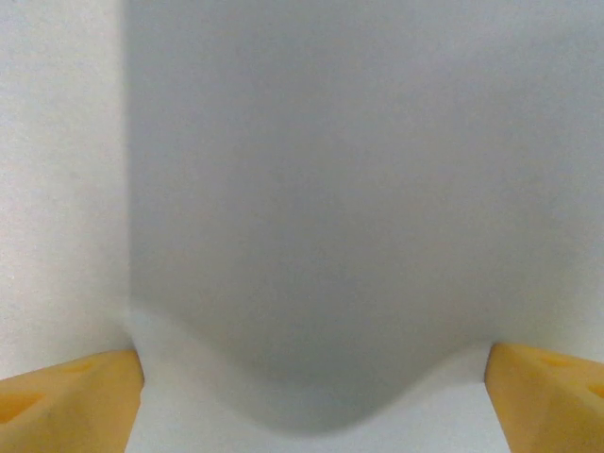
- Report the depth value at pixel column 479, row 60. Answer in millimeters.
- Approximately 65 mm
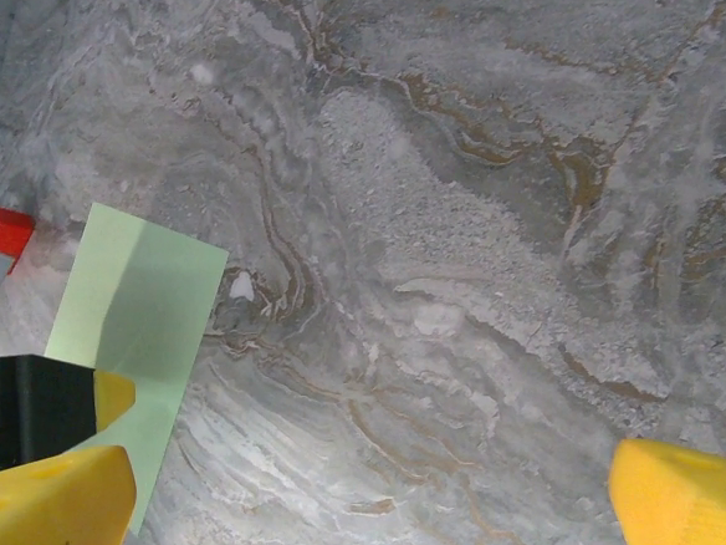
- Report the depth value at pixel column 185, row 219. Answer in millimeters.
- Approximately 347 mm
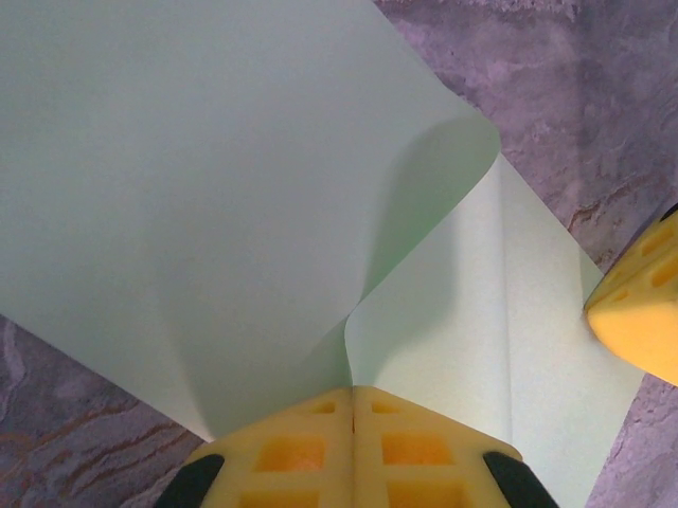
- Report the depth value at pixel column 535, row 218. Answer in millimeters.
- Approximately 118 mm
